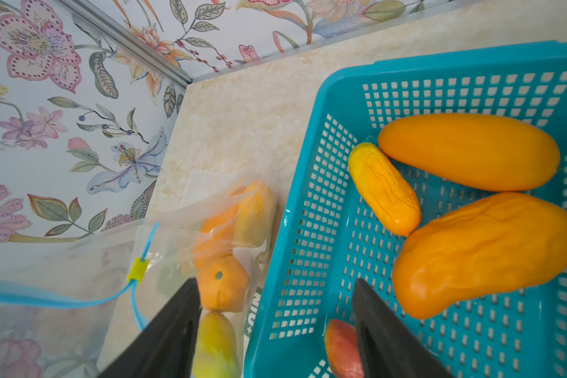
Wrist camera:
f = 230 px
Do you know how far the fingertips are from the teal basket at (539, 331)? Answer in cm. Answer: Estimated at 26.4cm.
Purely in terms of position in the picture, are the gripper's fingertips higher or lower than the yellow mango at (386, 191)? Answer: The gripper's fingertips are lower in the picture.
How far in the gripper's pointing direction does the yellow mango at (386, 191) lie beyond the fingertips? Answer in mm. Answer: That'd be 156mm.
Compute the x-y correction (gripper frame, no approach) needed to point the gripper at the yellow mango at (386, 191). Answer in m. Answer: It's 0.118m right and 0.053m down in the gripper's frame.
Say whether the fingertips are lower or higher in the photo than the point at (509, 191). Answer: In the photo, the fingertips appear lower than the point at (509, 191).
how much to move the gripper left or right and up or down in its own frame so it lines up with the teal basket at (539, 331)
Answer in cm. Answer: To center the teal basket at (539, 331) on the tool axis, the gripper moves 22.6cm right and 12.4cm down.
